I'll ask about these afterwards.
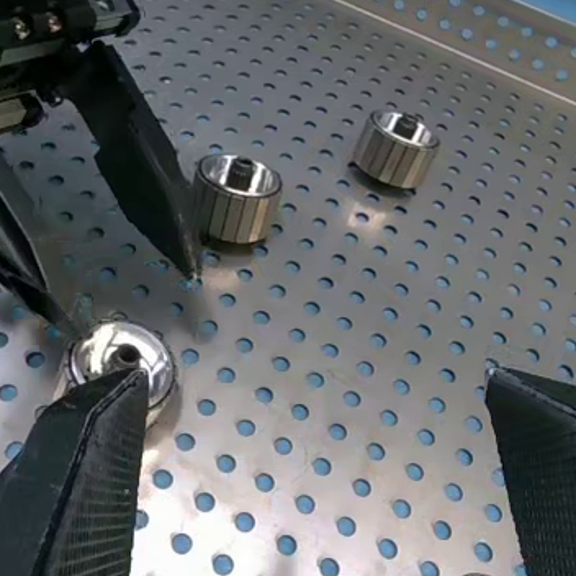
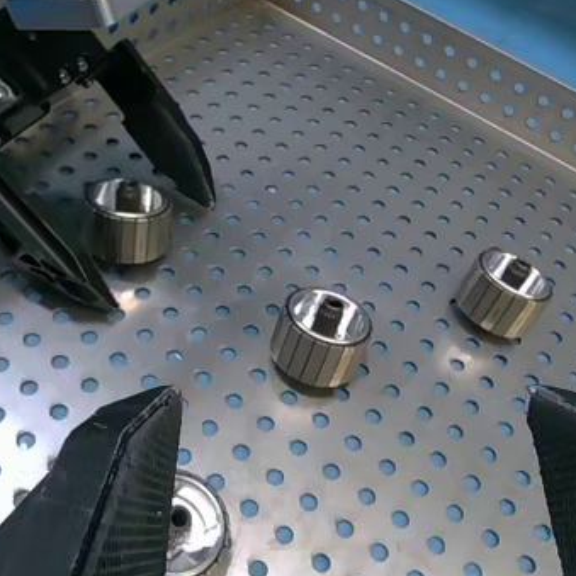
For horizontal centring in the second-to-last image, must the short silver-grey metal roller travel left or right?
left
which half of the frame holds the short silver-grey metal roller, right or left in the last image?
left
